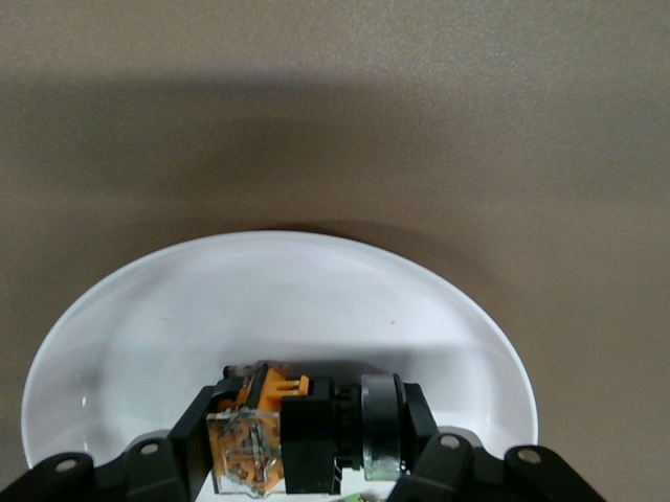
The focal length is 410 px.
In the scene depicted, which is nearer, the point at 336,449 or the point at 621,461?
the point at 336,449

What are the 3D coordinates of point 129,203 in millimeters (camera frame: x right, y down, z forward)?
(-68, -16, 131)

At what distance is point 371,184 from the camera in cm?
13.1

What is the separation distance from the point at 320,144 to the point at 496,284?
79mm

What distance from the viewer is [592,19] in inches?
4.51

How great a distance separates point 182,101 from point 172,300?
0.06 m

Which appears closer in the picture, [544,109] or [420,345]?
[544,109]

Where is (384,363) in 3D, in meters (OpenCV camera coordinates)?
(0.018, 0.042, 0.152)

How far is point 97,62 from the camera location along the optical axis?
116 millimetres

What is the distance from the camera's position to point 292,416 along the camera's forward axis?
126 mm

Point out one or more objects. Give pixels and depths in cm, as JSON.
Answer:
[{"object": "orange switch", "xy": [275, 432], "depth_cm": 12.7}, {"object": "small white plate", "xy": [314, 303], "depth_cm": 14.2}]

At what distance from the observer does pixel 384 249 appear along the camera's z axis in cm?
14.0

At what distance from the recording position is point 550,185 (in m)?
0.13

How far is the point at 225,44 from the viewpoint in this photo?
11.5 cm

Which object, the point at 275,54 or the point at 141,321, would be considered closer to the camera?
the point at 275,54

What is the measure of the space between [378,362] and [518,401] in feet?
0.18

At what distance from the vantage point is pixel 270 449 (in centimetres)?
12.8

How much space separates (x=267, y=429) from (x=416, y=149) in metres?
0.10
